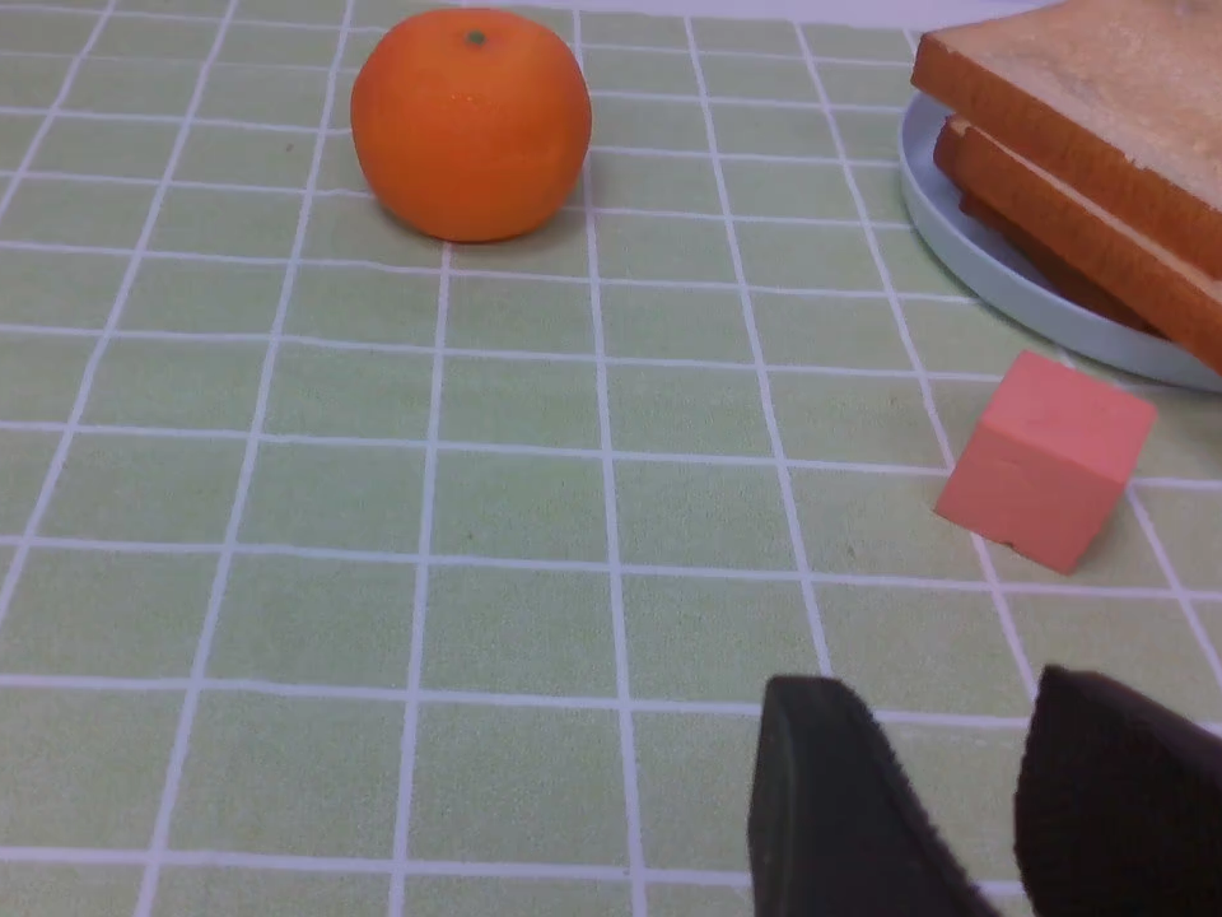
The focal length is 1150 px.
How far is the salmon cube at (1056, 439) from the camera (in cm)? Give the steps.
Real size ≈ 4.6 cm
Edge pixels: (1007, 544), (1087, 375)
Apparent size = √((1087 - 1007)² + (544 - 375)²) = 187 px
Distance = focal length × real size / apparent size = 1150 × 4.6 / 187 = 28.3 cm
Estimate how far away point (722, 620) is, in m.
0.27
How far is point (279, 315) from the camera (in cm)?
33.4
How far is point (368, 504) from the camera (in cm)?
28.6
